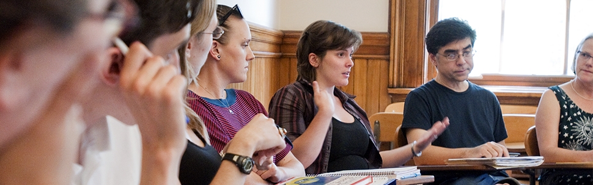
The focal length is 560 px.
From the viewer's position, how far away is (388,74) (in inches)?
179

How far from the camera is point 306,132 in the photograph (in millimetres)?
2184

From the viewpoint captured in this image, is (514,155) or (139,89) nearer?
(139,89)

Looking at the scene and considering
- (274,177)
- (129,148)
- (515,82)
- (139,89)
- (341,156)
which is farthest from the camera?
(515,82)

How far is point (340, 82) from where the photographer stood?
255 cm

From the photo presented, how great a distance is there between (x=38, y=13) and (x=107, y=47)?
124 millimetres

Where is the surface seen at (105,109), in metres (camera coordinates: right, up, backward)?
(-0.22, -0.02, -0.65)

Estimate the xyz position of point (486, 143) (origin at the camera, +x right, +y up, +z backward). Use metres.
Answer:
(0.83, -0.23, -2.45)

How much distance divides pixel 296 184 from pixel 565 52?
3978mm

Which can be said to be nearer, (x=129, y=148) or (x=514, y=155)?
(x=129, y=148)

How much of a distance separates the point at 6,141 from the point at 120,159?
2.05 feet

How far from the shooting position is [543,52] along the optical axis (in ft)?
15.4

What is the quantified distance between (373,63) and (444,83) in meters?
1.82

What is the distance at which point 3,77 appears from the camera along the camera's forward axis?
35 cm

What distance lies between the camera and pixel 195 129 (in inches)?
57.9

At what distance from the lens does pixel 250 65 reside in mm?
3449

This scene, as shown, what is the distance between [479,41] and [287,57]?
166 centimetres

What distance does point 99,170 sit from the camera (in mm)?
867

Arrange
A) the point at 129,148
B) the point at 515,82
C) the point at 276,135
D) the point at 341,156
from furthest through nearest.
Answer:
the point at 515,82 > the point at 341,156 > the point at 276,135 > the point at 129,148

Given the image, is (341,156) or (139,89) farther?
(341,156)

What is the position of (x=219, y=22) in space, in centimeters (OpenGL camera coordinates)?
(-27, 24, -192)

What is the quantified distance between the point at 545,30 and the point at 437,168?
10.1 ft

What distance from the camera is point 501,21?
15.4 feet
